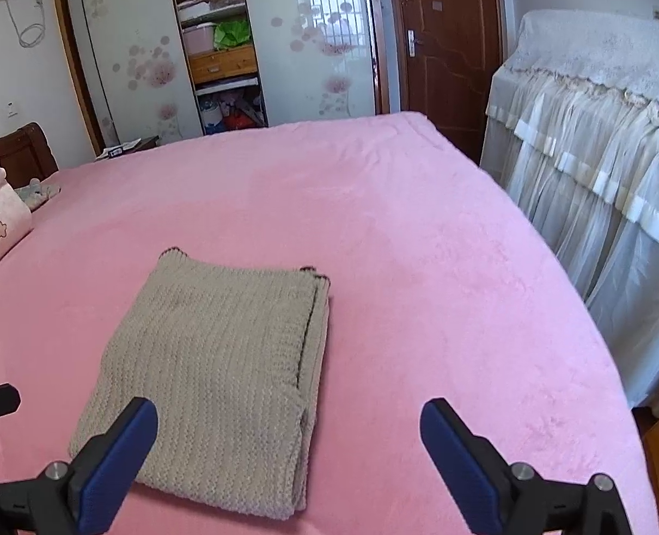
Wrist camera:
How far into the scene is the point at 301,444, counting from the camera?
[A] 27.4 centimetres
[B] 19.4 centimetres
[A]
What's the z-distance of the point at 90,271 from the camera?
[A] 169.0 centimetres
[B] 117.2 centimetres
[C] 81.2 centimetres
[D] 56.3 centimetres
[D]
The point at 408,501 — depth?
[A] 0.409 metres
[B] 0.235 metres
[B]
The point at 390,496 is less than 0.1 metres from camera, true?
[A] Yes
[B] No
[B]
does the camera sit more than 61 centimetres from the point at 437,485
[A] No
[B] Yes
[A]
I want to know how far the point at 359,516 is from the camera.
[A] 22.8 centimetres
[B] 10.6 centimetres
[A]
